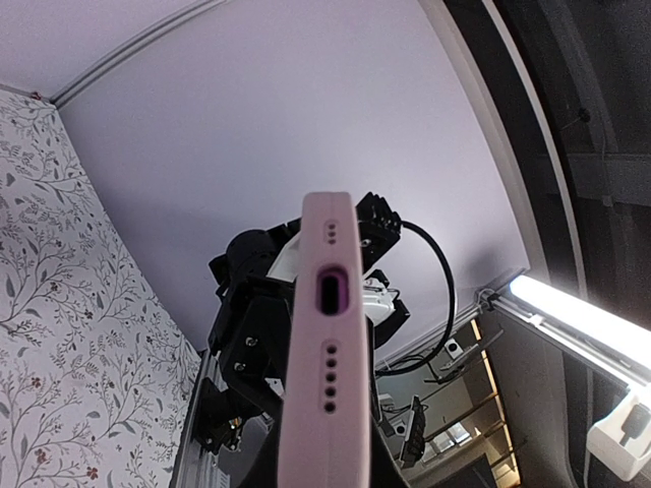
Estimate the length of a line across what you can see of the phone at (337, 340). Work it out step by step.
Real span ~ 1.5 cm
Edges: (290, 340), (366, 340)
Span in the image = 366 - 290 = 76 px
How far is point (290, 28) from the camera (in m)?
0.71
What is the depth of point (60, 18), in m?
0.41
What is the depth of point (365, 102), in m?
0.78
